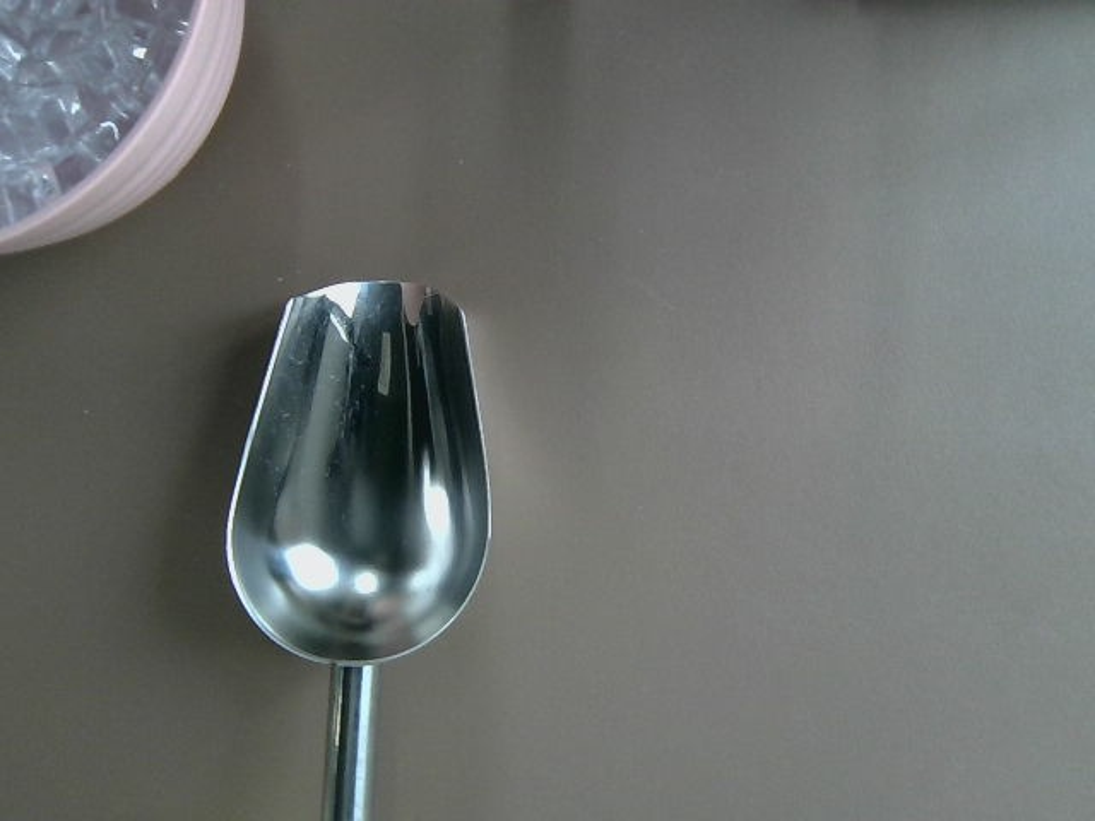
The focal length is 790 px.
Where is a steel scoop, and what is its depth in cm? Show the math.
Location: (360, 512)
Edges: (228, 515), (478, 579)
Size in the image = sqrt((478 - 228)^2 + (579 - 515)^2) = 258 px
Real size: about 9.7 cm
Depth = focal length * real size / size in the image = 790 * 9.7 / 258 = 29.7 cm
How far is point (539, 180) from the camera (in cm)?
32.5
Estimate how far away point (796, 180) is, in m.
0.32
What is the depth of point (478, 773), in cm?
33.5
